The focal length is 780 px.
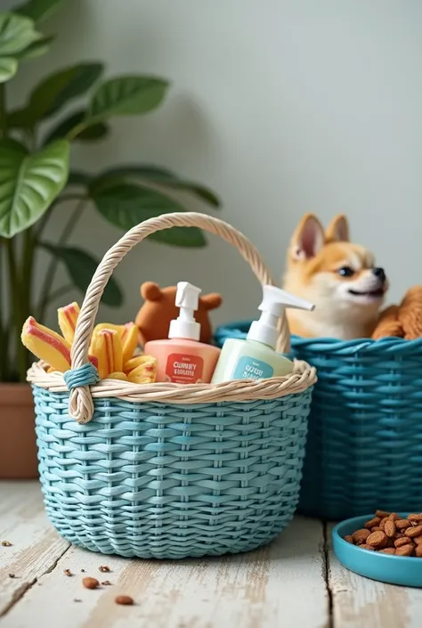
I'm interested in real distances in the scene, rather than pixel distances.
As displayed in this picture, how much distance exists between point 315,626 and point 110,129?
1097 millimetres

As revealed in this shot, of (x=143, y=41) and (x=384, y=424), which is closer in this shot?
(x=384, y=424)

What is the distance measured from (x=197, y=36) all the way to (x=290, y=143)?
0.93ft

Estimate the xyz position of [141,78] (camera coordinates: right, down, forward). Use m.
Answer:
(-0.13, -0.44, 1.45)

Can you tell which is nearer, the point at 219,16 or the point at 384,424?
the point at 384,424

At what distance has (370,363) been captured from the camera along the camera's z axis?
1.08m

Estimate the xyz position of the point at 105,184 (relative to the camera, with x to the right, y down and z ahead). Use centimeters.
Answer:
(-20, -24, 146)

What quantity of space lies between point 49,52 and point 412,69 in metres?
0.72

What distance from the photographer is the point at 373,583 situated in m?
0.90

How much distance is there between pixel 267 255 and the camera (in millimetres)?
1536

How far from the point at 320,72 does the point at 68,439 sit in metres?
0.92

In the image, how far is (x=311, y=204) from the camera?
1.52 metres

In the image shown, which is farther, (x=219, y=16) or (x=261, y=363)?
(x=219, y=16)

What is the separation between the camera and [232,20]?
5.00 ft

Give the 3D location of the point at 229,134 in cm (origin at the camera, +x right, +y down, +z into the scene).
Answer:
(4, -35, 154)

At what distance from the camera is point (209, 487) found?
0.91 meters

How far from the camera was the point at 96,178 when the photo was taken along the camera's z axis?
4.75ft

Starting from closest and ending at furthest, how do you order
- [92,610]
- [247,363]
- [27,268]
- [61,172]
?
[92,610], [247,363], [61,172], [27,268]

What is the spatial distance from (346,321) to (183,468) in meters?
0.39

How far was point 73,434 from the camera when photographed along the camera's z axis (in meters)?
0.92

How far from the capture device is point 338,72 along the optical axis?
4.92ft

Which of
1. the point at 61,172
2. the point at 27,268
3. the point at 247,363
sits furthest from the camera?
the point at 27,268

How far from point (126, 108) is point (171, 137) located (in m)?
0.19
